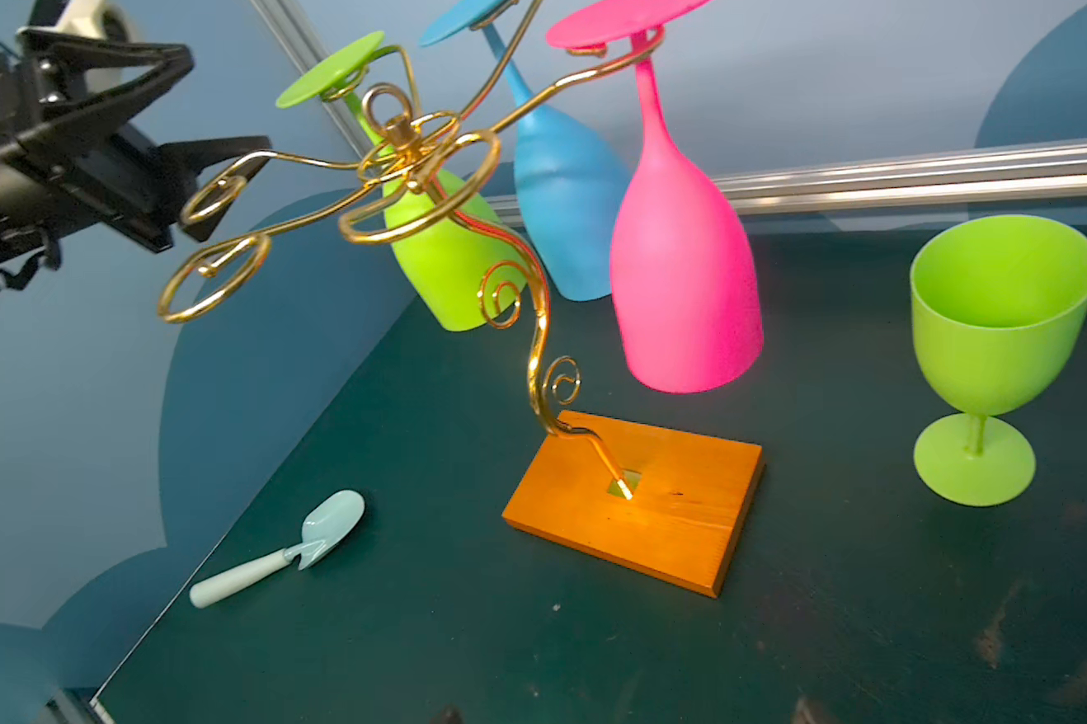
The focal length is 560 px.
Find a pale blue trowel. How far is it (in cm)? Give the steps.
Pixel: (340, 512)
Edge pixels: (202, 607), (364, 502)
Size in pixels = √((364 - 202)² + (607 - 502)²) = 193 px
True size ≈ 20.5 cm
Depth = focal length × true size / size in pixels = 560 × 20.5 / 193 = 59.5 cm
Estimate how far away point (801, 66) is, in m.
0.52
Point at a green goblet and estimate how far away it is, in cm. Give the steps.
Pixel: (1004, 275)
Edge pixels: (932, 490), (1024, 215)
Size in pixels = √((1024 - 932)² + (490 - 215)²) = 290 px
True size ≈ 18.2 cm
Depth = focal length × true size / size in pixels = 560 × 18.2 / 290 = 35.1 cm
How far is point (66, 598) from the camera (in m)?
0.64
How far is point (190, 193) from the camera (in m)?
0.38
